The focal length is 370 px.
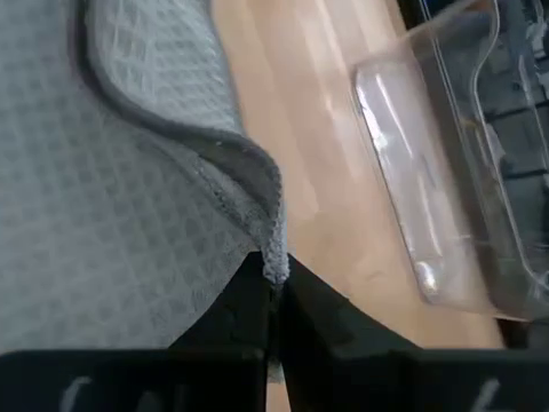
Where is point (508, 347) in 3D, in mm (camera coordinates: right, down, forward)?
(282, 171, 476)

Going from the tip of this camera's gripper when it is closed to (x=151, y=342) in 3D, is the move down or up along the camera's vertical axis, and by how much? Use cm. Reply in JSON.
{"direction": "down", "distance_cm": 4.1}

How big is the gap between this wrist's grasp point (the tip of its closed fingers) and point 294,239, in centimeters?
12.9

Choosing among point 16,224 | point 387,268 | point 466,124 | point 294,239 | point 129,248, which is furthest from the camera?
point 466,124

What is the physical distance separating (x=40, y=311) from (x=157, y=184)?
0.231 feet

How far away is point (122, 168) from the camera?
0.530 ft

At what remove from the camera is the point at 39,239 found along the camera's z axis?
13.6cm

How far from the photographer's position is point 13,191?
132 millimetres

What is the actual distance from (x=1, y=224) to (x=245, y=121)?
13.8cm

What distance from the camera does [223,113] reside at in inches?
8.29

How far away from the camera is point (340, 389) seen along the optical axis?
5.6 centimetres

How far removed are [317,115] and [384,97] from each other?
0.360 feet

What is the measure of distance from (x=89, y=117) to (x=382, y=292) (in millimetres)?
244

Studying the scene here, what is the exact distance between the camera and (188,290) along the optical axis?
0.172m

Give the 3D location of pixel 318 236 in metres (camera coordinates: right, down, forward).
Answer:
(0.029, 0.020, 0.256)

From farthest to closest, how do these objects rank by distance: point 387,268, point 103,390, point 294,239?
point 387,268 > point 294,239 > point 103,390

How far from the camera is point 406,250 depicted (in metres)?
0.339

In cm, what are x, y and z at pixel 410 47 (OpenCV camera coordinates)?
(14.3, -16.8, 40.9)

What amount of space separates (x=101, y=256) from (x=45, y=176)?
1.53 inches

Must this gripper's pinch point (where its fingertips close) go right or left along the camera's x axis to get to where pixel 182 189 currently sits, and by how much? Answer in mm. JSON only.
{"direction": "left", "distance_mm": 45}

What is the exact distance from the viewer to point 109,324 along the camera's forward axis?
0.487 ft

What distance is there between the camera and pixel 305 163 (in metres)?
0.259

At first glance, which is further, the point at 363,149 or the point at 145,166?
the point at 363,149

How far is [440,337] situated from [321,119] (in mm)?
234

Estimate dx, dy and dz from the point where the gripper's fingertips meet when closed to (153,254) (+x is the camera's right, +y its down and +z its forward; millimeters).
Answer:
(-56, 3, 55)

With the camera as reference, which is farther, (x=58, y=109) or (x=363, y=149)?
(x=363, y=149)
